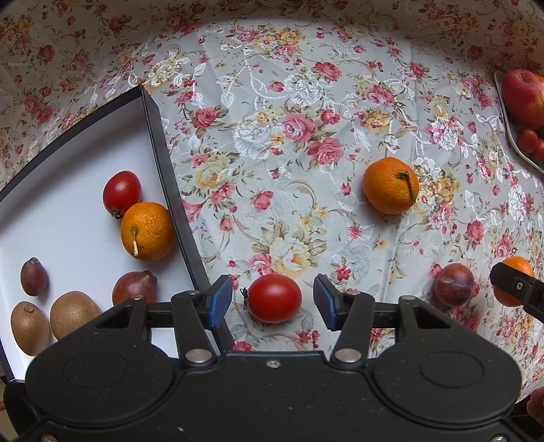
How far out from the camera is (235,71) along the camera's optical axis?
212mm

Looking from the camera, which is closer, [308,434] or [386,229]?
[308,434]

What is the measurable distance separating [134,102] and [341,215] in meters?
0.195

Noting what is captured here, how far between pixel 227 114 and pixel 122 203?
0.114m

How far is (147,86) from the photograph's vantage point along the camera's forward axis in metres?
0.215

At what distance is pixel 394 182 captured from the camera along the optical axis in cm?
16.1

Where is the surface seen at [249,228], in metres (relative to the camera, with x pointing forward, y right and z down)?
(0.189, -0.019, 0.006)

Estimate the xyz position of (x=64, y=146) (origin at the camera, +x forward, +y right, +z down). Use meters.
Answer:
(0.170, -0.198, -0.071)

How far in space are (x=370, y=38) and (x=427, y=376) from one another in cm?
31.0

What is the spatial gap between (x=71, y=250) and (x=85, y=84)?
8.51 inches

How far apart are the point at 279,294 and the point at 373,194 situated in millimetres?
95

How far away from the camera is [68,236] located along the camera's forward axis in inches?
7.33

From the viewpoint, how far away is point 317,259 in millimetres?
184

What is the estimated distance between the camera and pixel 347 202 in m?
0.191

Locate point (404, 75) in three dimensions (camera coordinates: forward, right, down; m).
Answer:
(0.209, 0.136, -0.153)

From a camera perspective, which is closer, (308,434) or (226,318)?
(308,434)

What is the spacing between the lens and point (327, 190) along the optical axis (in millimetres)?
193

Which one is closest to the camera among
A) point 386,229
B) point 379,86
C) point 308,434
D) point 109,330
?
point 308,434

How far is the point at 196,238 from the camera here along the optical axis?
18.8 cm

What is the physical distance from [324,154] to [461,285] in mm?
153

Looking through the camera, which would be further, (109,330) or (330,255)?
(330,255)

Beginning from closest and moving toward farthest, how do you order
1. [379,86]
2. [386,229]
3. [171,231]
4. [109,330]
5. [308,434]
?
1. [308,434]
2. [109,330]
3. [171,231]
4. [386,229]
5. [379,86]

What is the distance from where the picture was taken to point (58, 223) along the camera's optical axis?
18.8 centimetres
